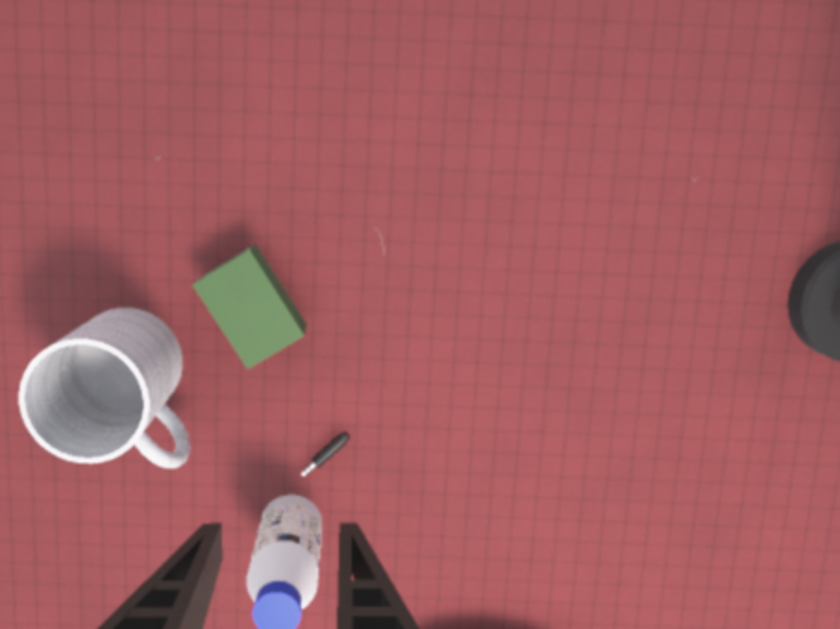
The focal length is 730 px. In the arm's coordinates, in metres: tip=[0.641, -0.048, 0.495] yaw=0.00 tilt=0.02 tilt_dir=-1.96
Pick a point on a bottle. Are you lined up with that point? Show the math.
Bottle: at (285, 563)
Spot straight below the gripper: (335, 245)
Offset right in the image: about -0.032 m
Offset up in the image: about -0.199 m
Image right, in the arm's axes = (cos(yaw), sin(yaw)) = (cos(0.00), sin(0.00)) = (1.000, 0.000)
Image up, in the arm's axes = (-sin(yaw), cos(yaw)) = (0.000, 1.000)
Move = offset right * image right + offset up * image up = -0.032 * (1.000, 0.000) + (-0.199) * (0.000, 1.000) = (-0.032, -0.199) m
Goal = tip + move = (0.641, -0.048) + (-0.032, -0.199) = (0.609, -0.247) m
Distance to move = sqrt((-0.032)^2 + (-0.199)^2) = 0.202 m
Lined up (within 0.02 m)? 0.202 >= 0.02, so no
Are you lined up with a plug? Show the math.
Plug: at (328, 452)
Spot straight below the gripper: (335, 245)
Offset right in the image: about -0.006 m
Offset up in the image: about -0.156 m
Image right, in the arm's axes = (cos(yaw), sin(yaw)) = (cos(0.00), sin(0.00)) = (1.000, 0.000)
Image up, in the arm's axes = (-sin(yaw), cos(yaw)) = (0.000, 1.000)
Move = offset right * image right + offset up * image up = -0.006 * (1.000, 0.000) + (-0.156) * (0.000, 1.000) = (-0.006, -0.156) m
Goal = tip + move = (0.641, -0.048) + (-0.006, -0.156) = (0.635, -0.204) m
Distance to move = sqrt((-0.006)^2 + (-0.156)^2) = 0.156 m
Lined up (within 0.02 m)? 0.156 >= 0.02, so no
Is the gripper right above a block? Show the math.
Block: at (250, 306)
Spot straight below the gripper: (335, 245)
Offset right in the image: about -0.059 m
Offset up in the image: about -0.038 m
Image right, in the arm's axes = (cos(yaw), sin(yaw)) = (cos(0.00), sin(0.00)) = (1.000, 0.000)
Image up, in the arm's axes = (-sin(yaw), cos(yaw)) = (0.000, 1.000)
Move = offset right * image right + offset up * image up = -0.059 * (1.000, 0.000) + (-0.038) * (0.000, 1.000) = (-0.059, -0.038) m
Goal = tip + move = (0.641, -0.048) + (-0.059, -0.038) = (0.582, -0.086) m
Distance to move = sqrt((-0.059)^2 + (-0.038)^2) = 0.070 m
Lined up (within 0.02 m)? 0.070 >= 0.02, so no
